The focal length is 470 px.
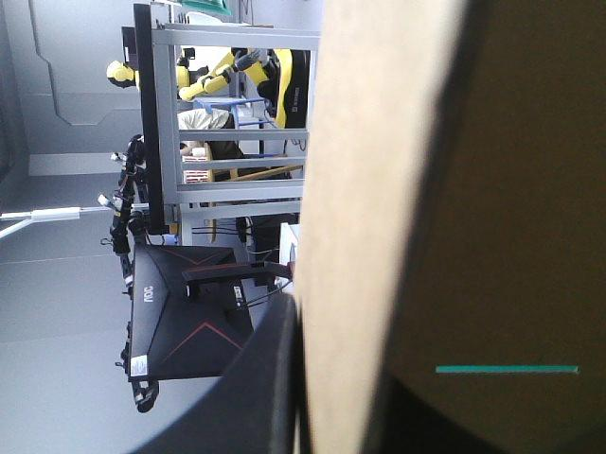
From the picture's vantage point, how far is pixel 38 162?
4.912 metres

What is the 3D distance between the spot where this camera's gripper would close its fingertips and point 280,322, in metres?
0.024

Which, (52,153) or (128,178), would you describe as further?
(52,153)

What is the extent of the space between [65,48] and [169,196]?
132.63 inches

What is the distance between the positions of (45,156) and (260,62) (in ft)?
9.528

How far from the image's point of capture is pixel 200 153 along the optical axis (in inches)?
122.95

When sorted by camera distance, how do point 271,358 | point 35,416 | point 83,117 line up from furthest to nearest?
point 83,117 > point 35,416 > point 271,358

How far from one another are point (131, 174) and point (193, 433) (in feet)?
7.289

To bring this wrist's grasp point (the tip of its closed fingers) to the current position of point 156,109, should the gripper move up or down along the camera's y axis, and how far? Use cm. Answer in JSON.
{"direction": "up", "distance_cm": 38.8}

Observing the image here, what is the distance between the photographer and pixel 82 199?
15.261 ft

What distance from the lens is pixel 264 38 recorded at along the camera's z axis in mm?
2030

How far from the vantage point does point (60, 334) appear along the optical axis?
303.9cm

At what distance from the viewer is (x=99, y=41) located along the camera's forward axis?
4.516 m

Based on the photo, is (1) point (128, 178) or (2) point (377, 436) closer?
(2) point (377, 436)

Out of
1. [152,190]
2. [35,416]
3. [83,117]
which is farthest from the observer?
[83,117]

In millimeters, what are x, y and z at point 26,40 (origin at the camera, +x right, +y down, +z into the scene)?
(-2513, -1516, 4377)

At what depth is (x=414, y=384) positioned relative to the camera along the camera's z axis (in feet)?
0.324

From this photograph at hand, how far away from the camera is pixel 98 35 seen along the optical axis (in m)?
4.493

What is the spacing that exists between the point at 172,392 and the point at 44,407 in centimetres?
68.9

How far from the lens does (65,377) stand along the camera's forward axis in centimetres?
278.9

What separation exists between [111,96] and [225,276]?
3817 mm

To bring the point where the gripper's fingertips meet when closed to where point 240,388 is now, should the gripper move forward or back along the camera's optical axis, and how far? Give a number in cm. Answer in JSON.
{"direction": "back", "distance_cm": 4.5}

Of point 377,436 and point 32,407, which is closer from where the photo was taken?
point 377,436

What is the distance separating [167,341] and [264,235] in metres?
1.053

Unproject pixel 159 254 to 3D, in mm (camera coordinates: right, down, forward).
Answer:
(-529, 196, 1783)

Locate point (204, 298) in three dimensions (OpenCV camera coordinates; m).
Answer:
(-0.323, 0.325, 1.601)

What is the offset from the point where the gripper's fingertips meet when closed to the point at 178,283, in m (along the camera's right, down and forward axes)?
(-0.425, 0.250, 1.532)
